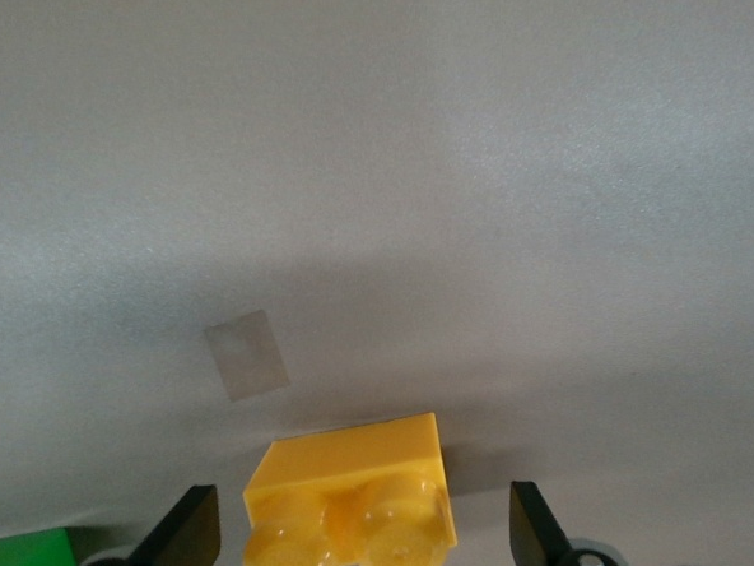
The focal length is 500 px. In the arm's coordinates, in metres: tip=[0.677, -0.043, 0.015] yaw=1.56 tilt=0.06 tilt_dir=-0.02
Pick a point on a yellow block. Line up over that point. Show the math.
Yellow block: pixel (349, 506)
Where the gripper would land: (366, 493)
Error right in the image ≈ -0.004 m
Error up in the image ≈ 0.001 m
Image right, in the arm's axes = (cos(yaw), sin(yaw)) = (cos(1.56), sin(1.56)) = (0.011, 1.000)
Image up, in the arm's axes = (-sin(yaw), cos(yaw)) = (-1.000, 0.011)
Move = error right * image right + error up * image up = -0.004 * (0.011, 1.000) + 0.001 * (-1.000, 0.011) = (-0.001, -0.004) m
Goal = tip + move = (0.677, -0.043) + (-0.001, -0.004) = (0.676, -0.047) m
Distance to move = sqrt((-0.001)^2 + (-0.004)^2) = 0.004 m
Lined up to begin with (within 0.02 m)? 0.004 < 0.02, so yes
